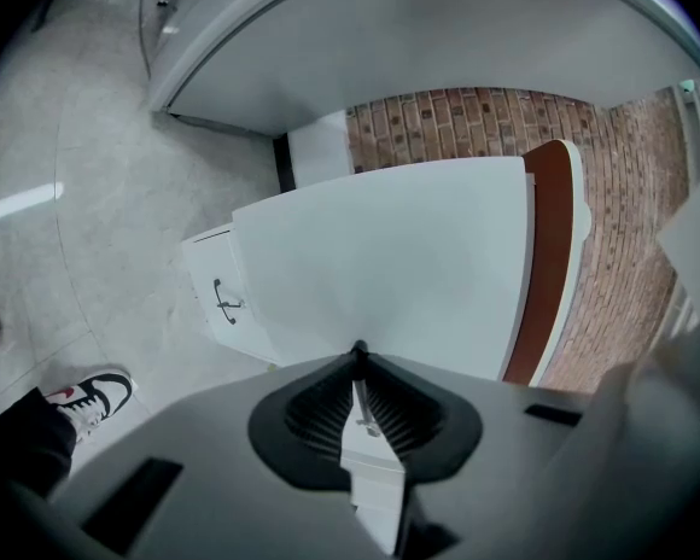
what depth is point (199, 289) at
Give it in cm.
Approximately 42.9 cm.
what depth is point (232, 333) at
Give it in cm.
Approximately 43.5 cm.
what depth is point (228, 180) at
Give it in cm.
Approximately 51.3 cm.
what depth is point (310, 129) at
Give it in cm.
Approximately 61.0 cm.
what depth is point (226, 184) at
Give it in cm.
Approximately 50.7 cm.
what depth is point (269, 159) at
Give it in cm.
Approximately 66.6 cm.
